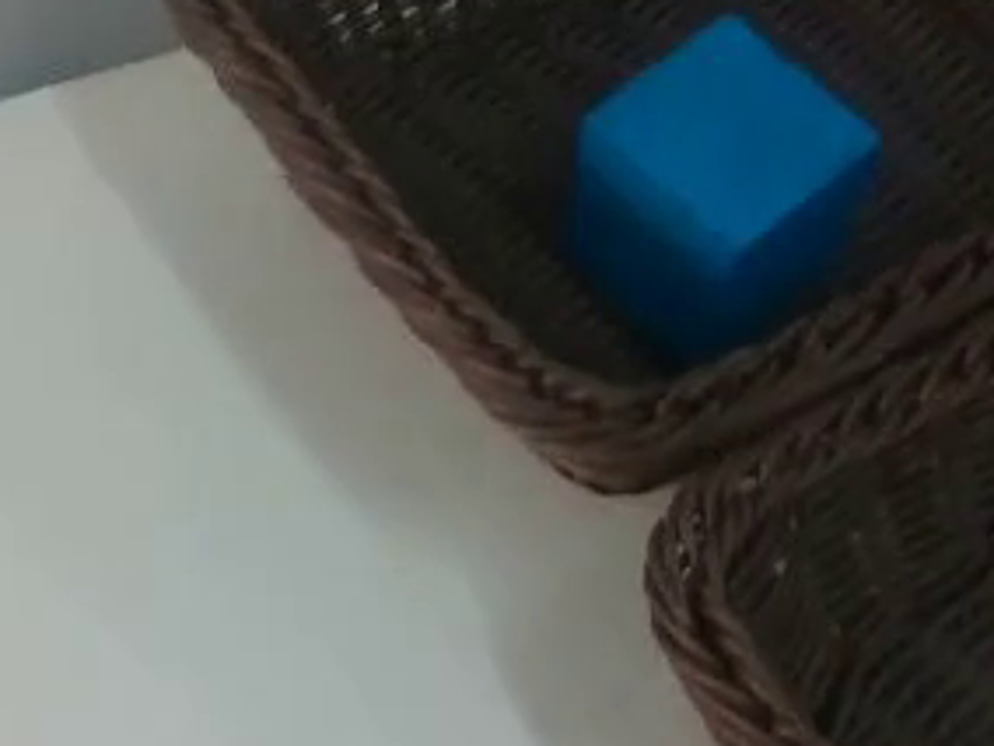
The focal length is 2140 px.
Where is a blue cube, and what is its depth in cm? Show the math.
Pixel: (726, 173)
Edge pixels: (610, 302), (816, 82)
Apparent span = √((816 − 610)² + (302 − 82)²) = 301 px
Physical span ≈ 7.0 cm
Depth = focal length × physical span / apparent span = 2140 × 7.0 / 301 = 49.8 cm
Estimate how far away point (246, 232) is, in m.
0.55
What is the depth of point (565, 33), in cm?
57.9
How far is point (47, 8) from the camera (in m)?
0.59
